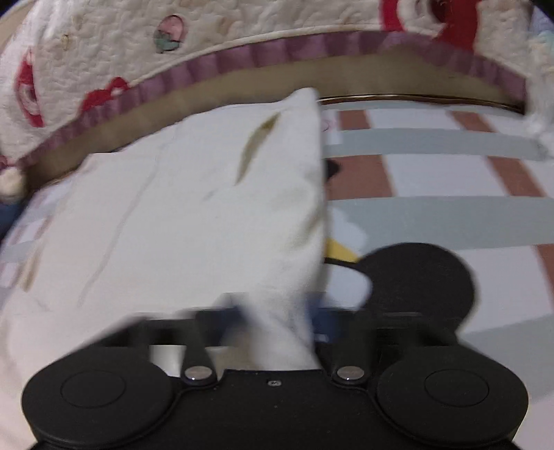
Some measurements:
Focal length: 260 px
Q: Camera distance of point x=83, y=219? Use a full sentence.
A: From where the picture was taken, point x=83, y=219 is about 0.329 m away.
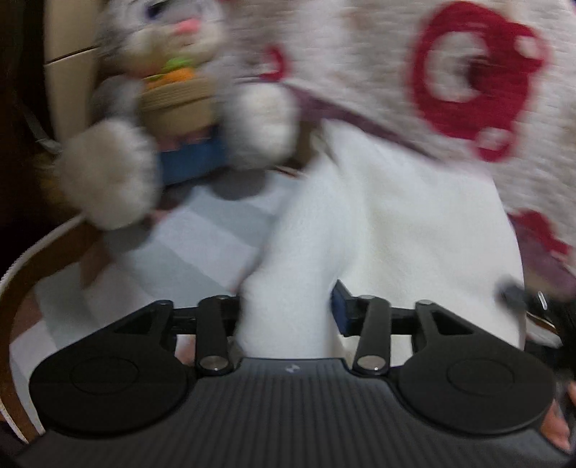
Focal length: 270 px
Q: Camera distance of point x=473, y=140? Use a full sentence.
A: From where the picture was taken, point x=473, y=140 is about 0.294 m away.
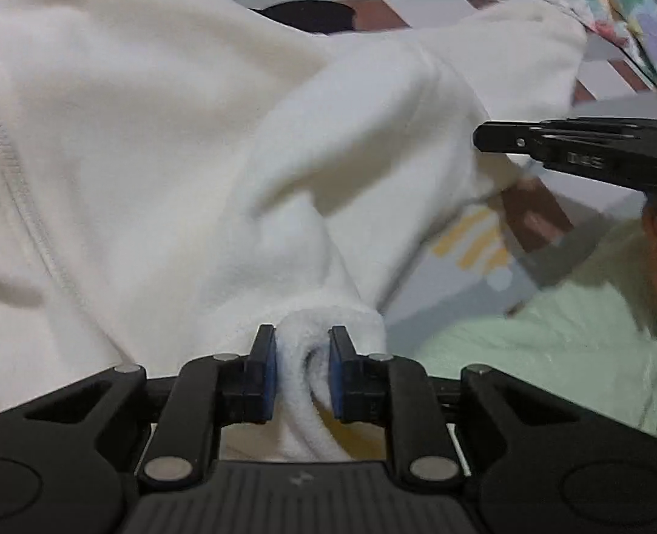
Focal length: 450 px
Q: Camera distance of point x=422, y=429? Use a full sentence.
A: From where the picture was taken, point x=422, y=429 is about 0.073 m away.
